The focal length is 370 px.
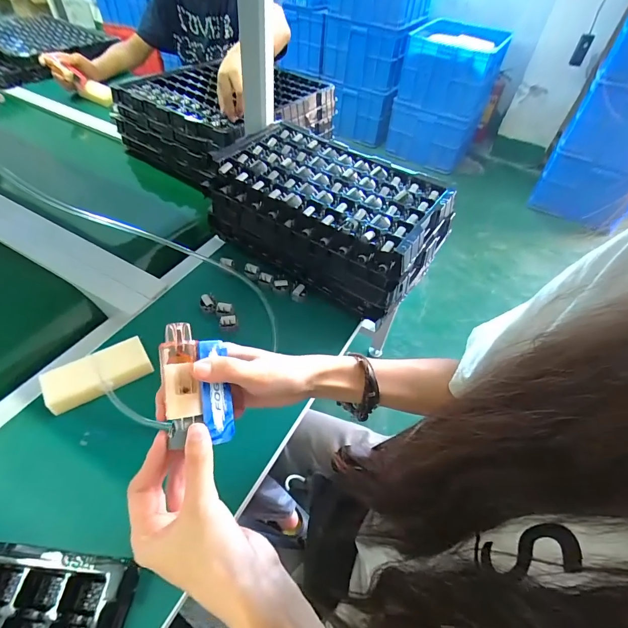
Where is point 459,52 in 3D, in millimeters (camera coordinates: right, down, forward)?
(669, -1204, 1698)

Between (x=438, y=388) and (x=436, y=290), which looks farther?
(x=436, y=290)

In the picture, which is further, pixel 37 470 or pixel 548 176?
pixel 548 176

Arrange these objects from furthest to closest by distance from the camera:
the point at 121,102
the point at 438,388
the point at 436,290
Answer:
1. the point at 436,290
2. the point at 121,102
3. the point at 438,388

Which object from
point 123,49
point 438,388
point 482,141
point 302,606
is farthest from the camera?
point 482,141

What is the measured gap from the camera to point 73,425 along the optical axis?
0.443 m

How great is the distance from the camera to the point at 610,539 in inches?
7.14

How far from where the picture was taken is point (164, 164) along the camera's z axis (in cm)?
81.2

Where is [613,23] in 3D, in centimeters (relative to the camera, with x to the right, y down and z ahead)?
(129.7, -125.5, 159.5)

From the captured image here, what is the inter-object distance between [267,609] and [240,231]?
52.0cm

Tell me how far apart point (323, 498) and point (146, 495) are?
0.828 ft

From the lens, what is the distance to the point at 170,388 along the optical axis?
0.267 m

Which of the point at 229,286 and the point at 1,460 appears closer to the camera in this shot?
the point at 1,460

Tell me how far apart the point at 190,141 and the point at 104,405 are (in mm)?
549

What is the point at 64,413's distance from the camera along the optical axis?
450 millimetres

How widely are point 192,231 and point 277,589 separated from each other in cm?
66.4

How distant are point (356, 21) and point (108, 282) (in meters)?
1.314

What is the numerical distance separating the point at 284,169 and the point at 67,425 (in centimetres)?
46.8

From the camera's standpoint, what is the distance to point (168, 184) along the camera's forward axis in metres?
0.856

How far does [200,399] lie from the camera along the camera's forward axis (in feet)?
0.902

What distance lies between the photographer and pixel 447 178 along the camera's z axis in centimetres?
223.0

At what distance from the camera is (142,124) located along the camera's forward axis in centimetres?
80.1

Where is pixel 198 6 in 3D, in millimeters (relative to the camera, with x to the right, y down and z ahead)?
(-363, -964, 1155)
